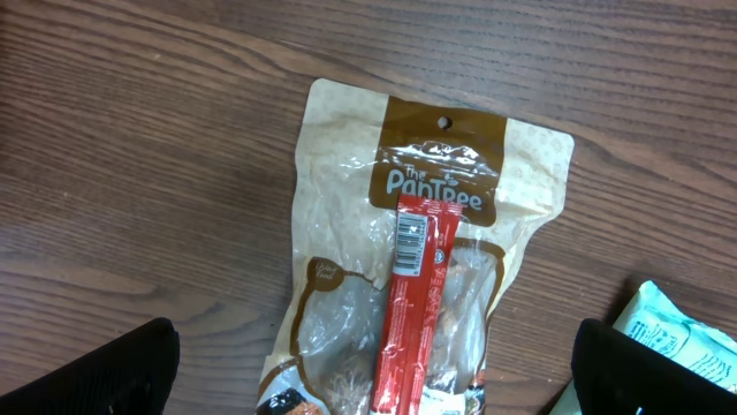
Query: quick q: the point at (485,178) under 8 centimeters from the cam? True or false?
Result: False
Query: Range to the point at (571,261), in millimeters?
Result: About 233 millimeters
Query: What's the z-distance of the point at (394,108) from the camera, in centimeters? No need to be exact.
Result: About 21 centimeters
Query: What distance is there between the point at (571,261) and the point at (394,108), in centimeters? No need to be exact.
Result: About 15 centimeters
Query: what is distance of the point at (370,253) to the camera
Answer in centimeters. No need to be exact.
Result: About 21 centimeters
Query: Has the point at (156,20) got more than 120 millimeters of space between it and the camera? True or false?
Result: True
